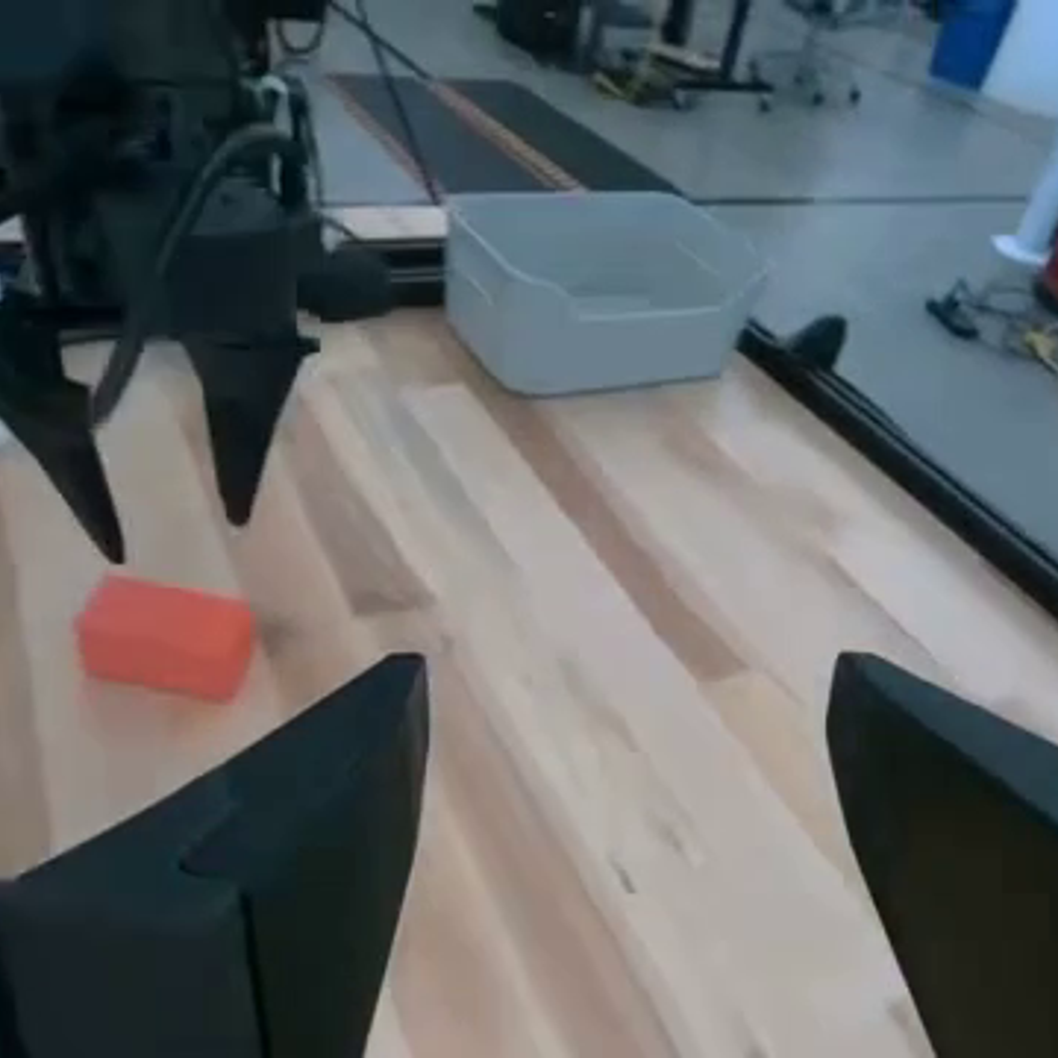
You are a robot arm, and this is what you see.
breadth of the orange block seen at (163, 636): 3.9 centimeters.
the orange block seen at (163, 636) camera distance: 36.7 centimeters.
